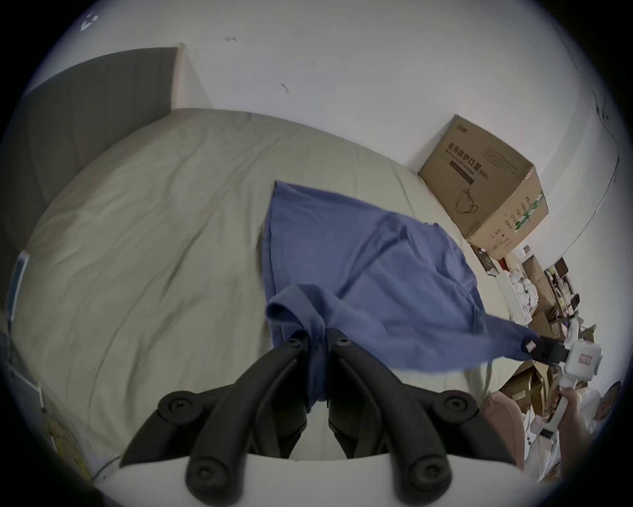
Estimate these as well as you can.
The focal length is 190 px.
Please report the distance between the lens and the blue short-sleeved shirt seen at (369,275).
Roughly 298 millimetres from the viewpoint.

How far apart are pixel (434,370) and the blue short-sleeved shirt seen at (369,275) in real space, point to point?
Around 203 millimetres.

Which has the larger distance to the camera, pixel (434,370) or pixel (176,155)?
It would be pixel (176,155).

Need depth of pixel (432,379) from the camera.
Depth: 225 millimetres.

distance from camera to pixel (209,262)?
It's about 230 millimetres away.

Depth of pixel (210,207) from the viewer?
I'd say 284 millimetres.

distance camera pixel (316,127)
835 millimetres or so.

